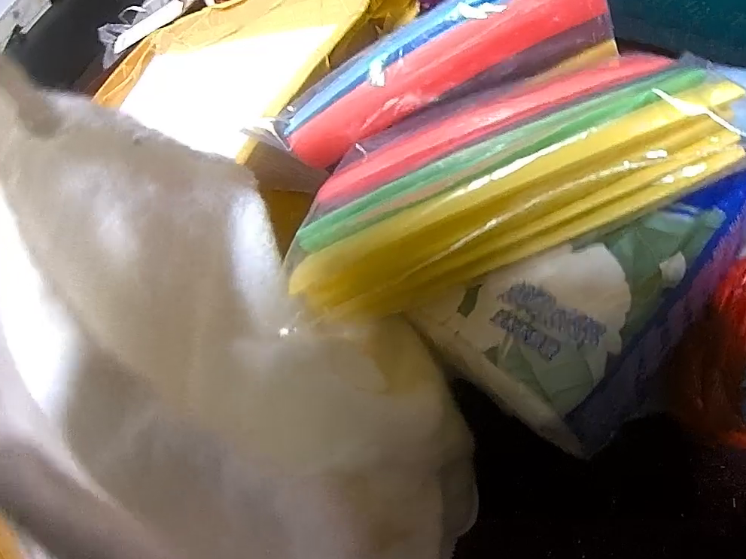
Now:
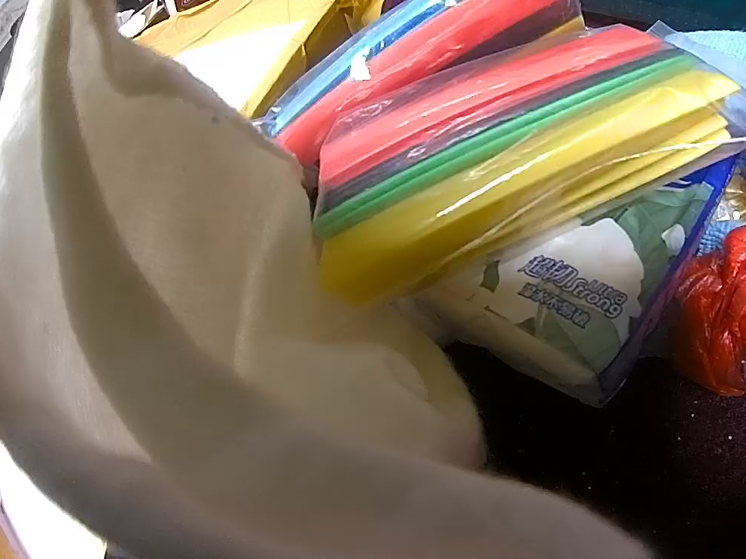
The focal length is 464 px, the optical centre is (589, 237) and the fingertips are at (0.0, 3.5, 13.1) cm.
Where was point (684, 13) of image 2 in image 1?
[727, 49]
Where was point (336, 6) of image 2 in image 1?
[366, 15]
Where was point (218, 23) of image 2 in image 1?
[250, 20]
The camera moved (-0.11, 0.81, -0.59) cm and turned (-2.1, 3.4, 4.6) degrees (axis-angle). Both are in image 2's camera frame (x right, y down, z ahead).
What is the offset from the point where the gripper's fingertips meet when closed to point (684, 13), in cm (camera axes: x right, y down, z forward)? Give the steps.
In image 1: (727, 49)
Lens distortion: too large to triangulate
Depth by eye: about 18.2 cm
Right of the camera: about 4.1 cm
Down from the camera: about -9.7 cm
Offset = (right, down, depth) - fingertips = (4.1, -9.7, 18.2) - (0.0, 3.5, 13.1) = (4.1, -13.2, 5.1) cm
Between the fingers? no
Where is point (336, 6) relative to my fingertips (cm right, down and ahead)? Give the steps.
In image 1: (366, 15)
Lens distortion: too large to triangulate
Depth by eye: about 14.1 cm
Right of the camera: about -9.6 cm
Down from the camera: about -8.8 cm
Offset = (right, down, depth) - fingertips = (-9.6, -8.8, 14.1) - (0.0, 3.5, 13.1) = (-9.6, -12.3, 1.0) cm
Between the fingers? no
